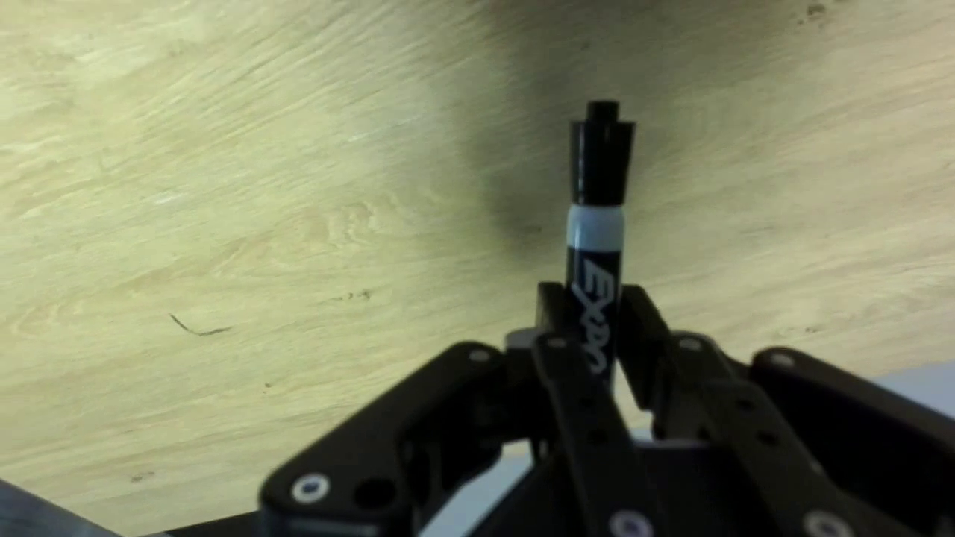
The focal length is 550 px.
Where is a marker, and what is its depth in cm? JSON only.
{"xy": [601, 136], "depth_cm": 15.8}
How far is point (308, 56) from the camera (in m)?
0.260
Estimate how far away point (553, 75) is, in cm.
27.6
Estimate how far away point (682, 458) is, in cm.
9.3
